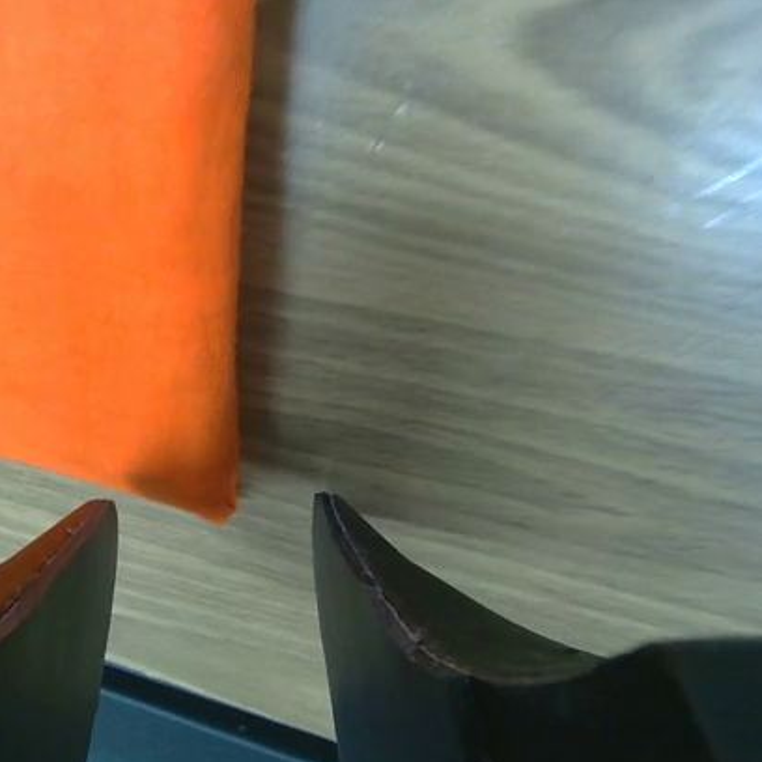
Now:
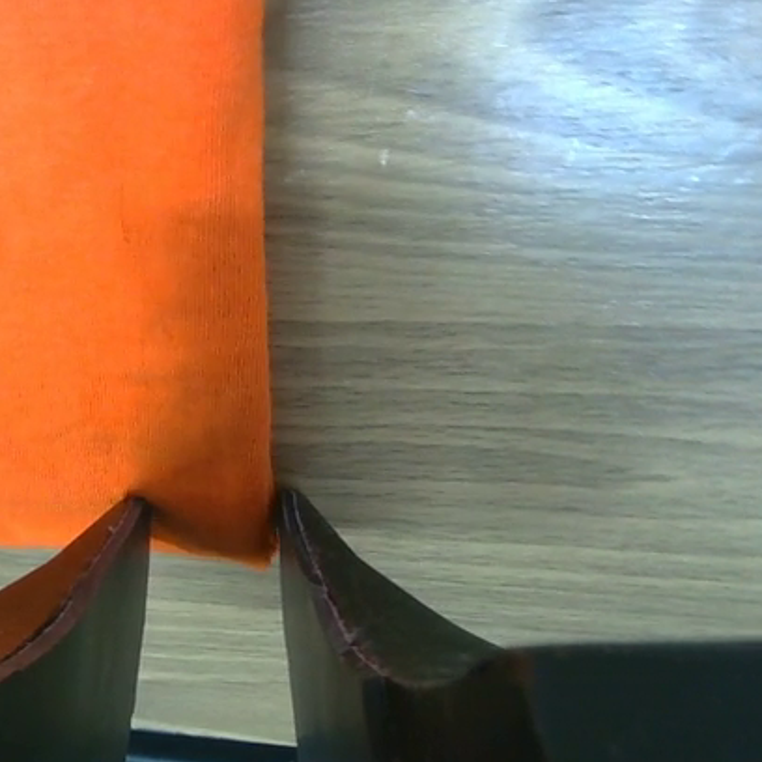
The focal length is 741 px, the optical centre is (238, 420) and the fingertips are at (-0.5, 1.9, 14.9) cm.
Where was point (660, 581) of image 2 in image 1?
[604, 617]
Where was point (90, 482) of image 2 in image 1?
[75, 411]
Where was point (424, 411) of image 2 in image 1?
[390, 401]
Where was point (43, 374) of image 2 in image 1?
[41, 302]
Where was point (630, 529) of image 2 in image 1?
[578, 557]
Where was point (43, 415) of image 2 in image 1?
[38, 341]
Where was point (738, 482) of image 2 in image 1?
[689, 530]
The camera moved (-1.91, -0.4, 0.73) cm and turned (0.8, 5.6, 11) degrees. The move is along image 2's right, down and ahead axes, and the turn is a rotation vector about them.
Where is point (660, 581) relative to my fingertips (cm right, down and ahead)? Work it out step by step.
In image 1: (604, 617)
Lens distortion: small
With the camera's turn undone = (604, 617) rotated by (-0.8, -5.6, -11) degrees = (549, 555)
Disparity in x = 549 - 660 = -111 px
Pixels from centre = 549 - 238 = 311 px
Depth = (focal length * move right - pixels from centre * move ahead) / disparity = (741 * (-1.91) - 311 * 0.73) / (-111) = (-1415.31 - 227.03) / (-111) = -1642.34 / (-111) = 14.8 cm
Right of the camera = (x - centre x) * depth / focal length = (660 - 238) * 14.8 / 741 = 8.4 cm
Down from the camera = (y - centre y) * depth / focal length = (581 - 420) * 14.8 / 741 = 3.2 cm
From the fingertips = (right, down, depth) - fingertips = (8.4, 3.2, 14.8) - (-0.5, 1.9, 14.9) = (8.9, 1.3, -0.1) cm
Would closing now pinch that exact spot? no
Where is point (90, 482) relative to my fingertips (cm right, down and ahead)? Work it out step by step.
In image 1: (75, 411)
Lens distortion: small
With the camera's turn undone = (75, 411) rotated by (-0.8, -5.6, -11) degrees = (0, 460)
Disparity in x = 0 - 90 = -90 px
Pixels from centre = 0 - 238 = -238 px
Depth = (focal length * move right - pixels from centre * move ahead) / disparity = (741 * (-1.91) - (-238) * 0.73) / (-90) = (-1415.31 - (-173.74)) / (-90) = -1241.57 / (-90) = 13.8 cm
Right of the camera = (x - centre x) * depth / focal length = (90 - 238) * 13.8 / 741 = -2.8 cm
Down from the camera = (y - centre y) * depth / focal length = (482 - 420) * 13.8 / 741 = 1.2 cm
From the fingertips = (right, down, depth) - fingertips = (-2.8, 1.2, 13.8) - (-0.5, 1.9, 14.9) = (-2.3, -0.7, -1.1) cm
Would closing now pinch that exact spot? maybe
